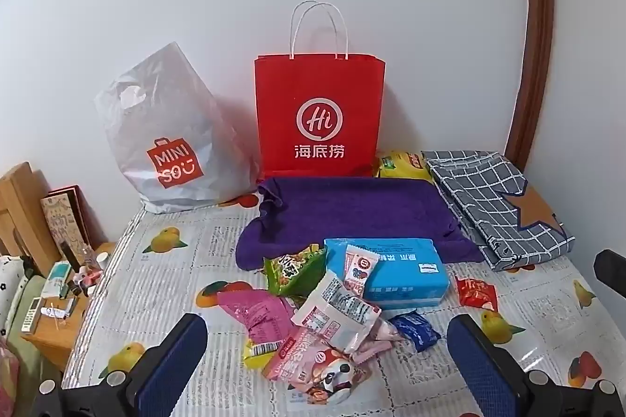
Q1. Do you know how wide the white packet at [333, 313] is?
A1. Just about 0.074 meters.

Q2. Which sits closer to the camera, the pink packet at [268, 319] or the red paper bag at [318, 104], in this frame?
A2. It's the pink packet.

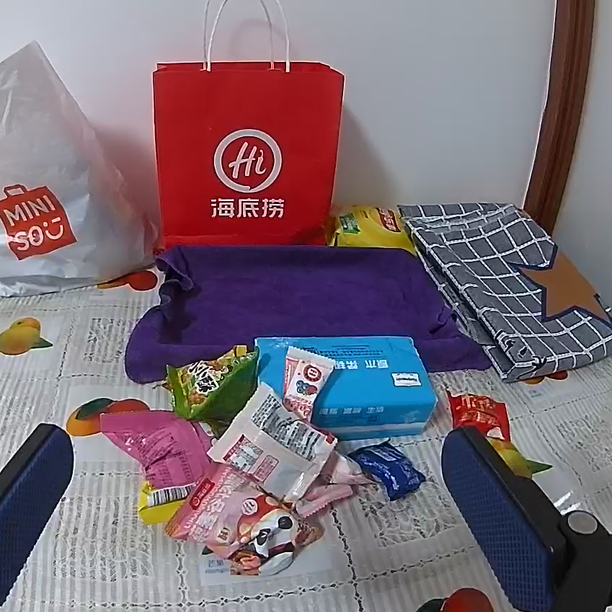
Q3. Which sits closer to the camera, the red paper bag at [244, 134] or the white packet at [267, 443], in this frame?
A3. It's the white packet.

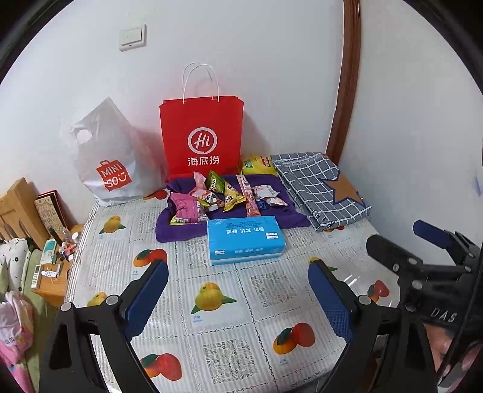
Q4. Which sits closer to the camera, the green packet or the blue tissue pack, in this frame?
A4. It's the blue tissue pack.

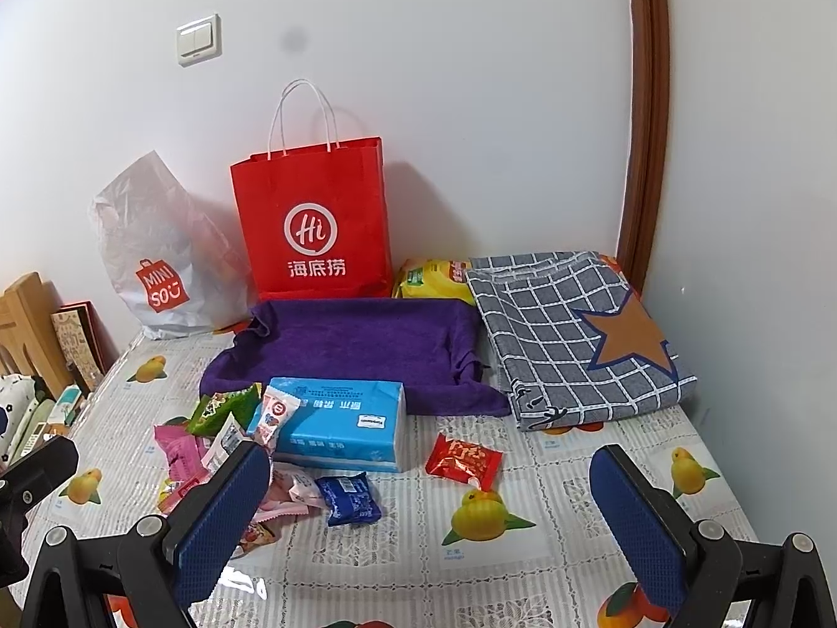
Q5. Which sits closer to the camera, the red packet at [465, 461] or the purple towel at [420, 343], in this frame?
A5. It's the red packet.

